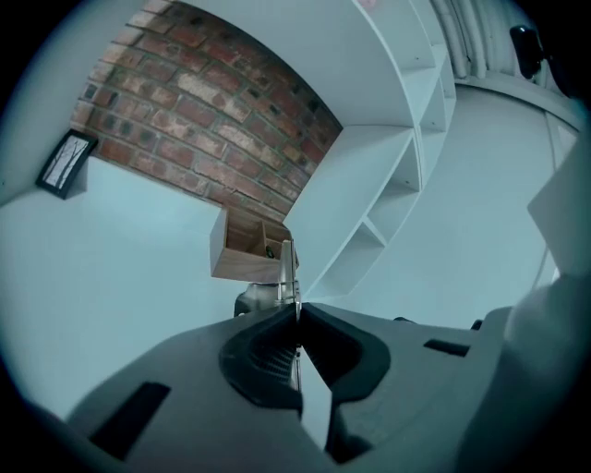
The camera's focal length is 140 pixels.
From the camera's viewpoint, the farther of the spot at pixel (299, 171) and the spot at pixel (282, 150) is the spot at pixel (299, 171).
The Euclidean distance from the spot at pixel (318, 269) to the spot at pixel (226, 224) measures 218 millimetres.
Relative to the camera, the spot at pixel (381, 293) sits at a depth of 448 millimetres.
